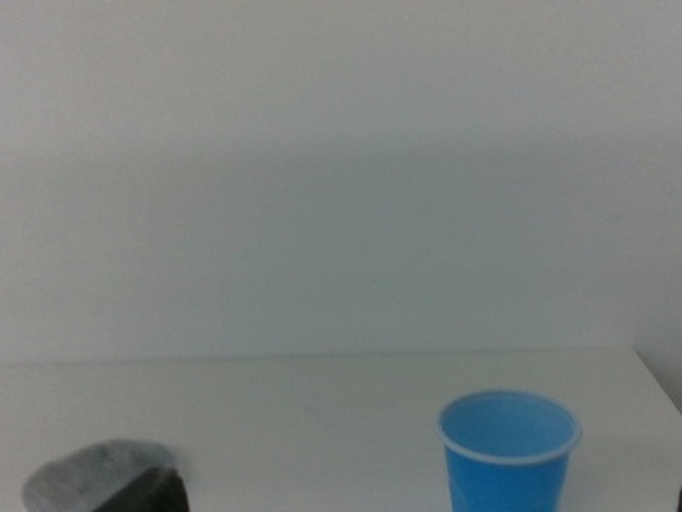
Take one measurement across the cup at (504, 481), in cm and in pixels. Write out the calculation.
Real span ≈ 5.4 cm
Opposite edges: (448, 467), (558, 496)
Span in pixels = √((558 − 448)² + (496 − 467)²) = 114 px
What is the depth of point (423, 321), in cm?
64.8
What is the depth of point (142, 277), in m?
0.63
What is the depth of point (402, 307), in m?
0.64
